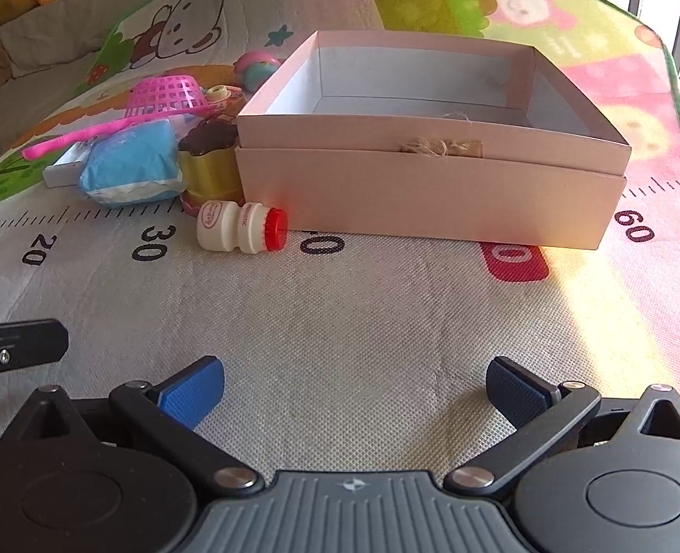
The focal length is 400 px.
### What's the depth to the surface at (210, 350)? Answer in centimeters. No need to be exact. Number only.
17

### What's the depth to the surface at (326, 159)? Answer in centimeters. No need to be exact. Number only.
18

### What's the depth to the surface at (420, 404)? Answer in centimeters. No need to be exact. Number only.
15

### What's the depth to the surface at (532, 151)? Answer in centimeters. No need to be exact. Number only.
16

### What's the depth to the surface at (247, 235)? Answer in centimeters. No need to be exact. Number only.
19

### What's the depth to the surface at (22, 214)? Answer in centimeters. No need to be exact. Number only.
25

